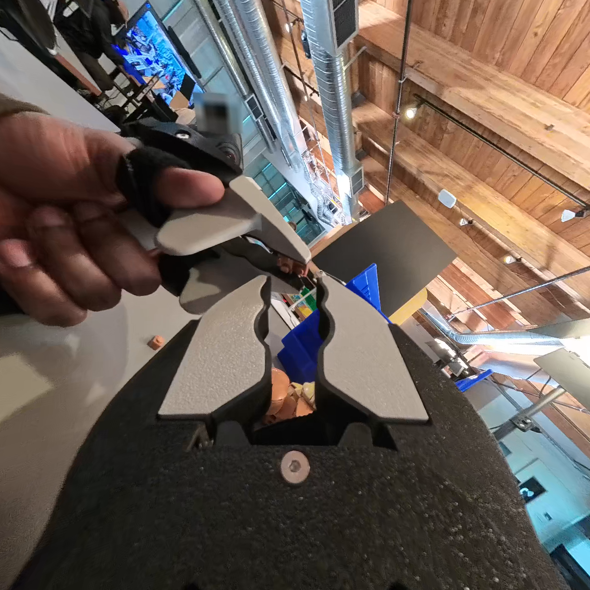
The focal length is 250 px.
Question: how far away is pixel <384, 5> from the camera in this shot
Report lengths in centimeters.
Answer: 266.1 cm

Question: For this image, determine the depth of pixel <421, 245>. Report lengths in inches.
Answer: 32.4 in

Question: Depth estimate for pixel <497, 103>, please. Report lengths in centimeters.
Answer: 217.6 cm

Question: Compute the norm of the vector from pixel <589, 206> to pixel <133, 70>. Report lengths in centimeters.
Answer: 564.2 cm

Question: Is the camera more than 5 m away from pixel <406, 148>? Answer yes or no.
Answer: No

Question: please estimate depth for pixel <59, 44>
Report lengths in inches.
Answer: 53.3 in

